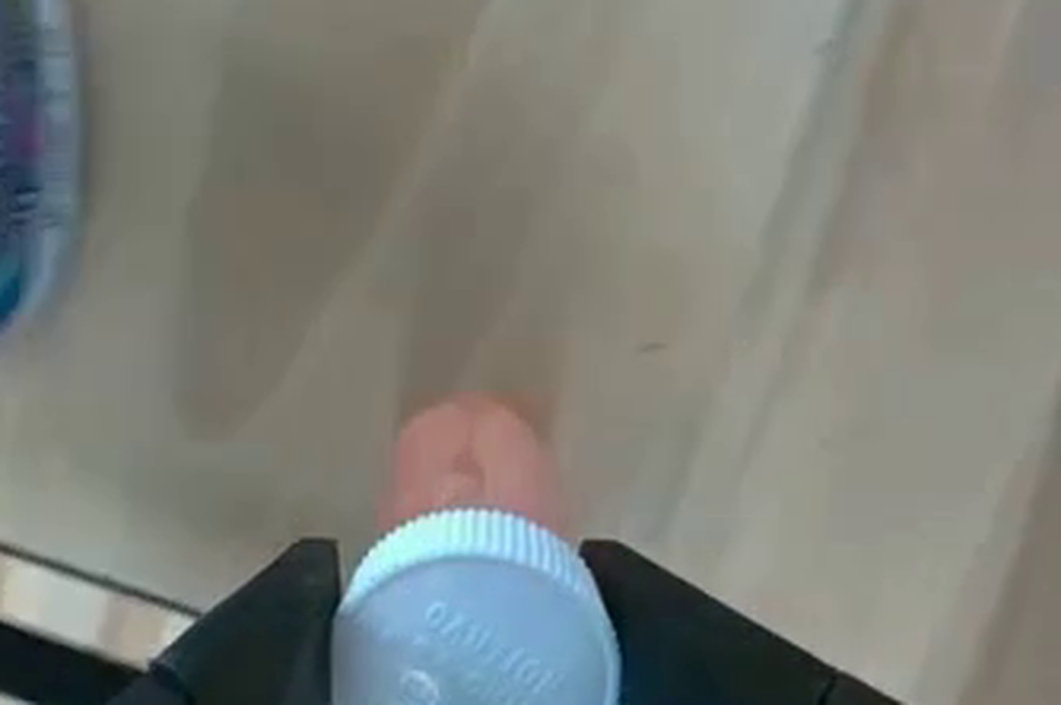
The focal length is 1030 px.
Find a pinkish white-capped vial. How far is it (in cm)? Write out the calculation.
Pixel: (471, 639)
Opposite edges: (344, 604), (601, 604)
Apparent span = 601 - 344 = 257 px
True span ~ 2.2 cm
Distance = focal length * true span / apparent span = 1030 * 2.2 / 257 = 8.8 cm
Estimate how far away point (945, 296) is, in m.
0.273
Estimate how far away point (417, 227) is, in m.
0.294
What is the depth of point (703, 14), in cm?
26.8
